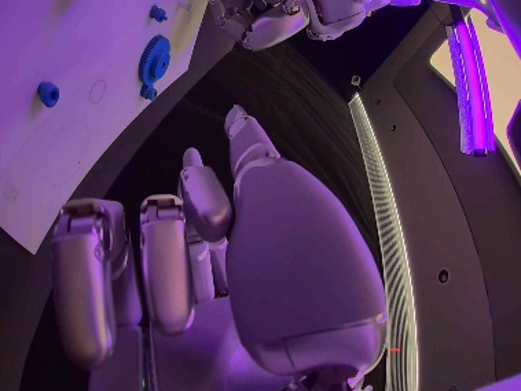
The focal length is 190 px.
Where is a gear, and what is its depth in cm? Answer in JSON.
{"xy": [156, 61], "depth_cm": 21.7}
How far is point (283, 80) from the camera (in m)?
1.475
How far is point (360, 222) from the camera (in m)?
1.311
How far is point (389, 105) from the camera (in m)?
1.734
